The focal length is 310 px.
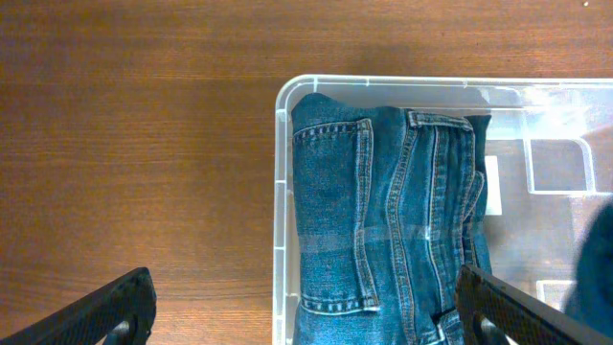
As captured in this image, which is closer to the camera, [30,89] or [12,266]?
[12,266]

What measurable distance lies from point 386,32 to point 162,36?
0.977 feet

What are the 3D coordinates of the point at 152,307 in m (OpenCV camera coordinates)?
(-0.049, 0.042, 0.096)

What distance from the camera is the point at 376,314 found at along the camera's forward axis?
23.4cm

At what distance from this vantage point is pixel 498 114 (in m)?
0.309

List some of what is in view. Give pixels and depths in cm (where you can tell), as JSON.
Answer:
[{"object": "white label", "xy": [491, 184]}, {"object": "jeans", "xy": [384, 220], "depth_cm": 26.7}]

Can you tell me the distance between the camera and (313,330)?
0.223 meters

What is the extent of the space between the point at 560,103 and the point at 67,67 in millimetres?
565

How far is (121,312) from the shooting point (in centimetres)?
7.9

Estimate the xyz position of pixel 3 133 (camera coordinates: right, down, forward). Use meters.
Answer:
(-0.384, -0.050, 0.387)

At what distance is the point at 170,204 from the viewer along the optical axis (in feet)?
1.238

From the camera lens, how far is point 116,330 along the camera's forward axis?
0.080m

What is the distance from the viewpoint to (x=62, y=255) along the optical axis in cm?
36.7

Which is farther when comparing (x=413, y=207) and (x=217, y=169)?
(x=217, y=169)

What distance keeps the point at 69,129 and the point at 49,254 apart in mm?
154

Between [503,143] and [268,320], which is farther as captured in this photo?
[503,143]

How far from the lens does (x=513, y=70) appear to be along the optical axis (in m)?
0.410

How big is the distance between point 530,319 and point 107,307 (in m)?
0.095
